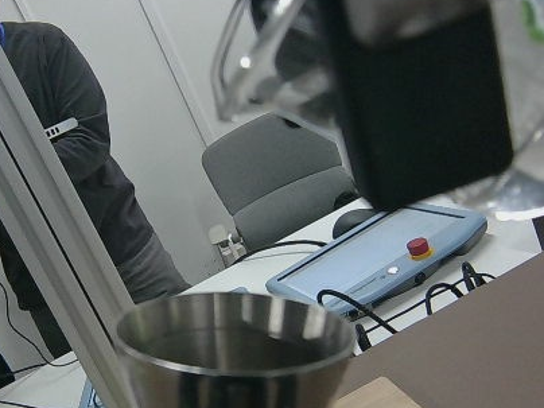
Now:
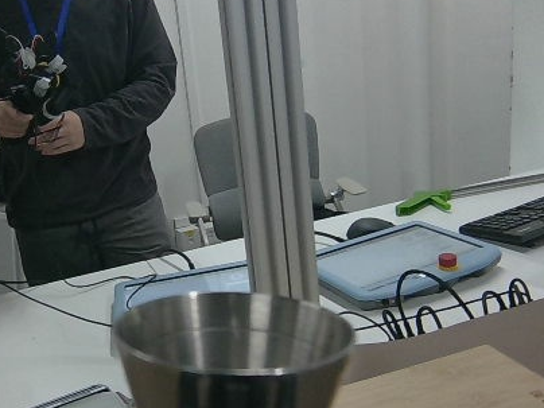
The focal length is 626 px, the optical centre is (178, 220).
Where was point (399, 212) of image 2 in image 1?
hidden
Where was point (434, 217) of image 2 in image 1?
hidden
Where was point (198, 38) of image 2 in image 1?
[188, 59]
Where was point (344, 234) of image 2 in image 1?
[329, 236]
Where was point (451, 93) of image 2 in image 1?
hidden
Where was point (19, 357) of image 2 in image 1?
out of view
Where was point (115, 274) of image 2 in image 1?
hidden
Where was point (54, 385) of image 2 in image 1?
out of view
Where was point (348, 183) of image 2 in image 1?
hidden
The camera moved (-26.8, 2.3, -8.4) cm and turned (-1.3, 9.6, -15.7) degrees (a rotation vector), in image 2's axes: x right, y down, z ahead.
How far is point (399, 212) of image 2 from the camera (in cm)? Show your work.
In image 1: hidden, so can't triangulate
Depth by eye ≈ 139.0 cm
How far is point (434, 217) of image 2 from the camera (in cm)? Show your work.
In image 1: hidden, so can't triangulate
Depth by eye ≈ 134.2 cm
